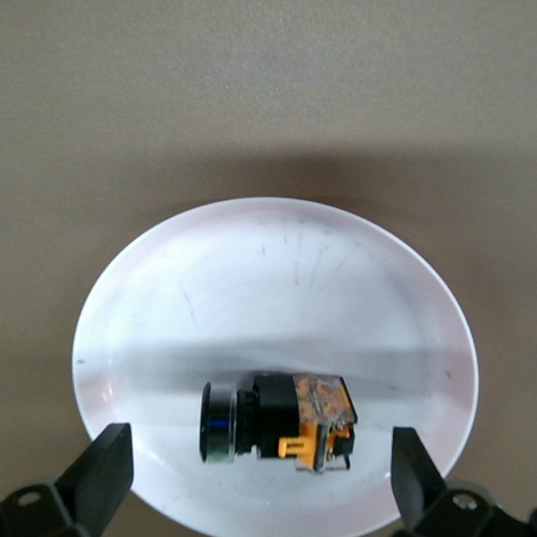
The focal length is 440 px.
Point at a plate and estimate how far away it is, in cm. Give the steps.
Position in the image: (240, 288)
Opposite edges: (73, 372), (477, 372)
Size in the image = 477 − 73 = 404 px
Actual size ≈ 18.2 cm
Distance = focal length × actual size ÷ size in the image = 440 × 18.2 ÷ 404 = 19.8 cm
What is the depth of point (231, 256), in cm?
19.9
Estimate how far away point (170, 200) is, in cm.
19.4
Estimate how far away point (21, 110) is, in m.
0.18
